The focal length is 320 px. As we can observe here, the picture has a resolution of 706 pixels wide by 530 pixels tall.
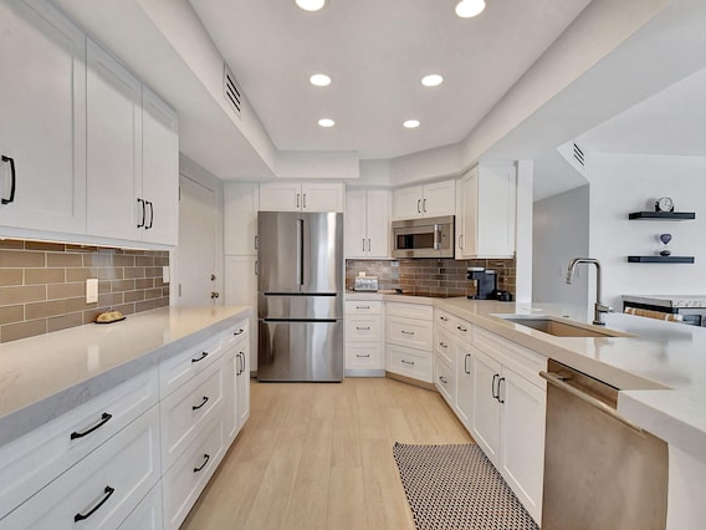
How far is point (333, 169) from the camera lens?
3482 mm

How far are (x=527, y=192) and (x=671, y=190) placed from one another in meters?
2.50

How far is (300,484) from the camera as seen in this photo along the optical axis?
1859mm

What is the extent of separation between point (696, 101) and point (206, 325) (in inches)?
158

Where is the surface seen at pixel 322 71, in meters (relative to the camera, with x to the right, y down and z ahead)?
(-0.19, -1.21, 2.02)

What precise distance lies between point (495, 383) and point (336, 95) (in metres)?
2.17

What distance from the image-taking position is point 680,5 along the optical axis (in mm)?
1127

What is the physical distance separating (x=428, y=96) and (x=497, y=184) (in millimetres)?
1128

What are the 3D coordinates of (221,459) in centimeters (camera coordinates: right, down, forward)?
(-80, 118, 196)

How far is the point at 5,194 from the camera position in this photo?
3.14 feet

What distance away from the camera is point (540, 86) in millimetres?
1877

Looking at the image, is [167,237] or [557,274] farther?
[557,274]

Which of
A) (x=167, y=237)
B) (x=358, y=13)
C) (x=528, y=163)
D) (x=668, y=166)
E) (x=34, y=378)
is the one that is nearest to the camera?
(x=34, y=378)

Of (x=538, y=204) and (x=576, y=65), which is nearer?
(x=576, y=65)

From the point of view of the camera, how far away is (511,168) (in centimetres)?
297

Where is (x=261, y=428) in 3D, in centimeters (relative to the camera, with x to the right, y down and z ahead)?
(-70, 125, 247)

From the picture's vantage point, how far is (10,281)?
4.11 ft

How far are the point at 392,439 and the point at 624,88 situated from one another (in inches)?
99.9

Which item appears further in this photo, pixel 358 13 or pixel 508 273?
pixel 508 273

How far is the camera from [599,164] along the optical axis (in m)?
3.92

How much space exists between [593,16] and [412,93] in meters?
1.07

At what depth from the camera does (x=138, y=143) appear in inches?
63.1

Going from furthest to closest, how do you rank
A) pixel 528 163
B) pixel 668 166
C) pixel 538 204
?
pixel 538 204
pixel 668 166
pixel 528 163
